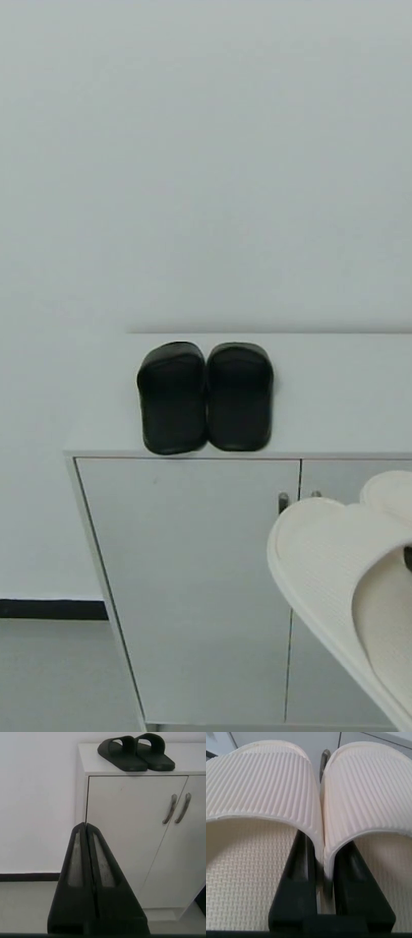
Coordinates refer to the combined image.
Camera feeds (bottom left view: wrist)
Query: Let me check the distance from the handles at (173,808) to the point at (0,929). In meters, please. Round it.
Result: Estimated: 0.74 meters.
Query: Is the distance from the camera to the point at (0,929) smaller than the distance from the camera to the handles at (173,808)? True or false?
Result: false
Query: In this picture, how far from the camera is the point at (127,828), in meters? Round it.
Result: Close to 0.48 meters.
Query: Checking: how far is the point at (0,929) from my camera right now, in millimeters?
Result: Estimated at 683 millimeters.
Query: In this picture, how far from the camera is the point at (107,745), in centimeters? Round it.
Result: 42 centimeters or so.
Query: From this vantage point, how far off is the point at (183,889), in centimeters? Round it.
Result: Somewhere near 70 centimeters.
